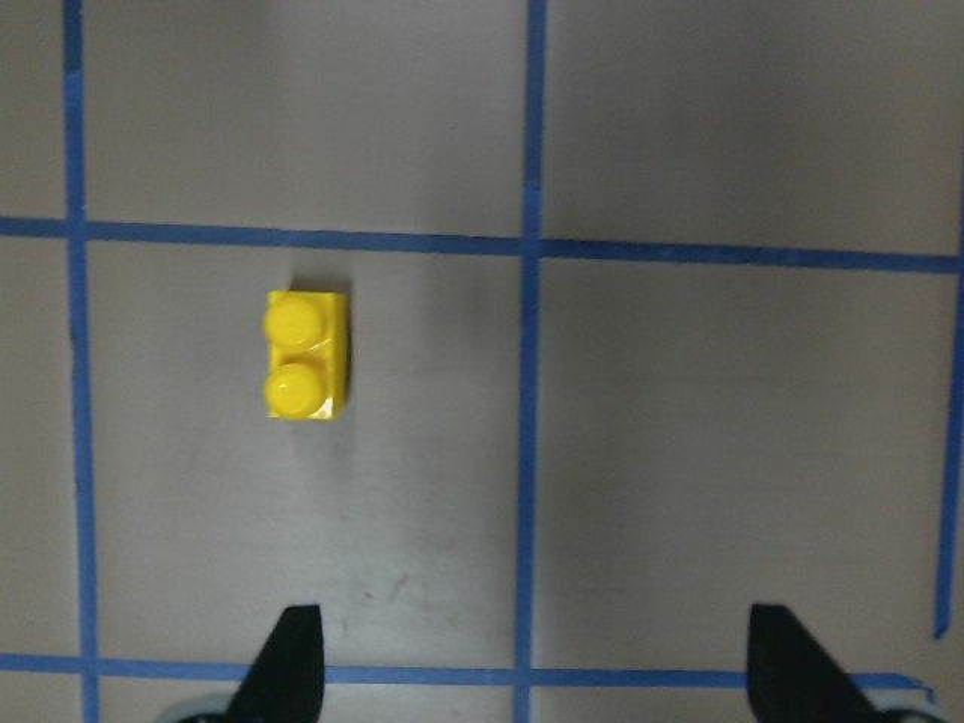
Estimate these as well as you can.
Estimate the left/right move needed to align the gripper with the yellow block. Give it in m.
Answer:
Left: 0.097 m.
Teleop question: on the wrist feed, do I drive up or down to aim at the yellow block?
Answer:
Up.
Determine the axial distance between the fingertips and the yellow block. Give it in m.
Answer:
Approximately 0.172 m.
